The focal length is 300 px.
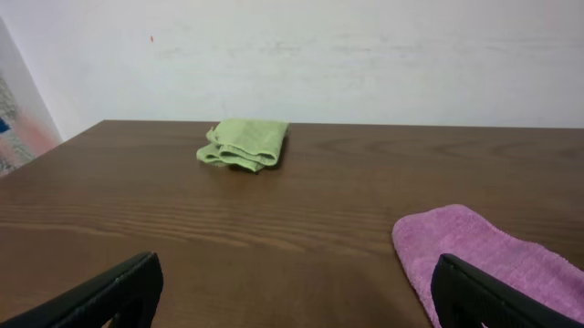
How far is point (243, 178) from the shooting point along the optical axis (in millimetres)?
459

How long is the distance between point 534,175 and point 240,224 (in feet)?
1.395

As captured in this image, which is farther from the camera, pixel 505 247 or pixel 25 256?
pixel 25 256

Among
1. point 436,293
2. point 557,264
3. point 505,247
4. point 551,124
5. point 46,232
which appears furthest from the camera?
point 551,124

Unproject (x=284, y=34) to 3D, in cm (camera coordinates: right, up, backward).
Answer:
(-2.0, 25.5, -57.5)

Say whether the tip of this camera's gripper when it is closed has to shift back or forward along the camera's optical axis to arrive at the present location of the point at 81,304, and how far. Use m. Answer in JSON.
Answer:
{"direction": "back", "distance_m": 0.033}

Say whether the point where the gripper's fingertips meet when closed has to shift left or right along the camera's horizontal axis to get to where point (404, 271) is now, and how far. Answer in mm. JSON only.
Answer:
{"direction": "right", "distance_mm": 112}

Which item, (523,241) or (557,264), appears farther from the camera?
(523,241)

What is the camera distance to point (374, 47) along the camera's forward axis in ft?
1.845

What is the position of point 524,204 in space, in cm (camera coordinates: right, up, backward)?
(29.3, -5.1, -37.3)

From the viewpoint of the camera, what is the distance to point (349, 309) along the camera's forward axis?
0.264 meters

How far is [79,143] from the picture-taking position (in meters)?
0.599

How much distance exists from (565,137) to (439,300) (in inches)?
24.66

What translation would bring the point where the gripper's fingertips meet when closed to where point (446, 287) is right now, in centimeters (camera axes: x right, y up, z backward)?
(4.6, -0.2, 0.9)

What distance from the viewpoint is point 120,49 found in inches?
25.35

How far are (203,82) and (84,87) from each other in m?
0.313

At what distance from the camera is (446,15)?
51.8 centimetres

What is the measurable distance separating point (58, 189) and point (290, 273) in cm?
39.7

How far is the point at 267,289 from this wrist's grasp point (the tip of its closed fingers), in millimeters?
211

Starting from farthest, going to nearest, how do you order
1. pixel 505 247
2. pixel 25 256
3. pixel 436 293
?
pixel 25 256
pixel 505 247
pixel 436 293

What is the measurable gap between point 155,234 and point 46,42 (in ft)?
2.020

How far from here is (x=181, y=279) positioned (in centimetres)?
30.0

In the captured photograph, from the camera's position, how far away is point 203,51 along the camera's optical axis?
0.618 metres

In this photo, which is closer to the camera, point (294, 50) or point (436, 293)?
point (436, 293)

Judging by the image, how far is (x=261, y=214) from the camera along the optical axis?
38.1 cm

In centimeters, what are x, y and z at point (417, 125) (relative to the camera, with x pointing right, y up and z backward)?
(25.9, 8.3, -62.2)

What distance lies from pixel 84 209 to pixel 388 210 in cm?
41.2
